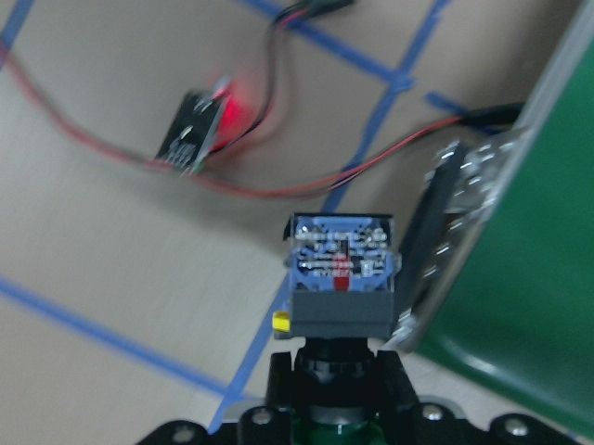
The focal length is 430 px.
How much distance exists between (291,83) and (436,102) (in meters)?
0.100

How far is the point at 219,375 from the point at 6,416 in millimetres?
152

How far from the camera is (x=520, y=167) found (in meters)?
0.224

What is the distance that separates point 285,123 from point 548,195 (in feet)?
0.538

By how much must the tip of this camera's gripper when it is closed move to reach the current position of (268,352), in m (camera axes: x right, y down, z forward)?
(-0.034, 0.033, 0.143)

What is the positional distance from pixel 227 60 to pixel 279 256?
136mm

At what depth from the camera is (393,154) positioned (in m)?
0.296

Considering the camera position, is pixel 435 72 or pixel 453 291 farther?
pixel 435 72

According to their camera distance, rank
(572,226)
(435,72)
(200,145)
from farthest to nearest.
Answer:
(435,72) → (200,145) → (572,226)

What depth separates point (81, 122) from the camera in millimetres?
287

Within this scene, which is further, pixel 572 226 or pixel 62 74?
pixel 62 74

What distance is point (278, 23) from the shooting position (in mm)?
285

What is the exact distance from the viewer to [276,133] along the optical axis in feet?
0.958

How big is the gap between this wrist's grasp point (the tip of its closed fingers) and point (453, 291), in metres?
0.100

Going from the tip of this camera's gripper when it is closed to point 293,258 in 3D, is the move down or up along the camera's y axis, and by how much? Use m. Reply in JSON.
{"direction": "up", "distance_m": 0.047}

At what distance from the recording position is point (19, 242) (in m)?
0.292

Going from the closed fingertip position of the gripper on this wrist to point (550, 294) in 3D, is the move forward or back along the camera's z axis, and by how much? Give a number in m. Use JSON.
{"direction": "forward", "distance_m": 0.070}

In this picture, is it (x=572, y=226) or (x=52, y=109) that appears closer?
(x=572, y=226)

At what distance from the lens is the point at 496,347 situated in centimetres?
23.2

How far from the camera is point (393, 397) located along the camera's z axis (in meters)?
0.126

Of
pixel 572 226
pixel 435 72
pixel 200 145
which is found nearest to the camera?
pixel 572 226

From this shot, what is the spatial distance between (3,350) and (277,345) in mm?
190

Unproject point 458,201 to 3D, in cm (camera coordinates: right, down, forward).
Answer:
(9.1, -1.3, 24.6)

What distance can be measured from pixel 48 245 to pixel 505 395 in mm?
302

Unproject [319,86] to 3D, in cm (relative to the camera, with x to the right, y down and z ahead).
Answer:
(1.4, -9.3, 29.1)

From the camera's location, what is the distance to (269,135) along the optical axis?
0.292 metres

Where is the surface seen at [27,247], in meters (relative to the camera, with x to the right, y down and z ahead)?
(-0.185, 0.016, 0.292)
